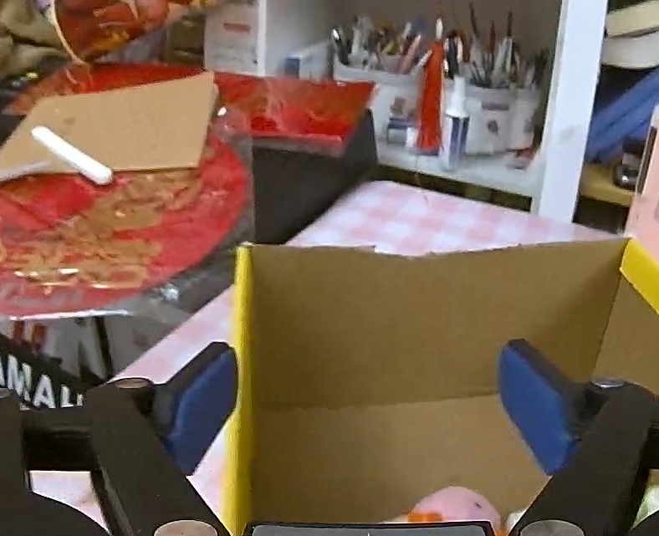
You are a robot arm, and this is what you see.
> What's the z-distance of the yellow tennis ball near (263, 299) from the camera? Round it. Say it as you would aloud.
No yellow tennis ball in view.
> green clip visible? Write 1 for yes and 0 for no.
0
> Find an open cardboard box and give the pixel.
(427, 295)
